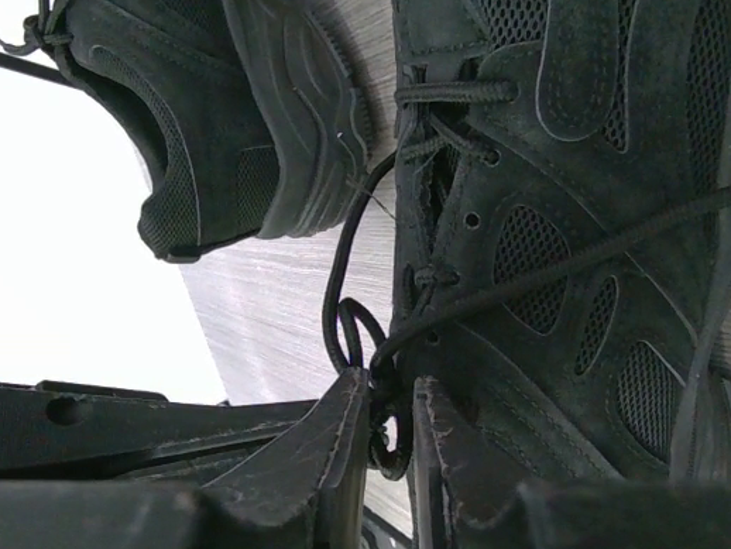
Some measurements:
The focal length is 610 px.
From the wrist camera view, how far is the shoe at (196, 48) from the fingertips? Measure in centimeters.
roughly 18.4 cm
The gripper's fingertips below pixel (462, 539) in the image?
no
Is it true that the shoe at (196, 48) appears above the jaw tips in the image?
yes
